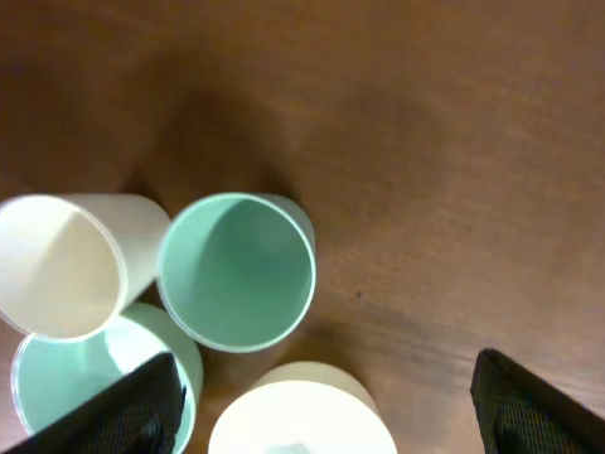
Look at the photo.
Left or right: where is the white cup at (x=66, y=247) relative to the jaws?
left
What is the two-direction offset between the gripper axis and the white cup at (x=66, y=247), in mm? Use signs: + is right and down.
[-152, 40]
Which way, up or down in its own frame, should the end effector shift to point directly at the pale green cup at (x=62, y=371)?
down
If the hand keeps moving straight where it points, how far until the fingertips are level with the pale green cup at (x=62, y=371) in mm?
142
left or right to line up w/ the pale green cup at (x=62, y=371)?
left
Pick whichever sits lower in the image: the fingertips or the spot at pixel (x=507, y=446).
the spot at pixel (x=507, y=446)
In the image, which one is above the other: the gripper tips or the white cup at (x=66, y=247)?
the white cup at (x=66, y=247)
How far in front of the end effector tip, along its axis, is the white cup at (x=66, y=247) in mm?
133
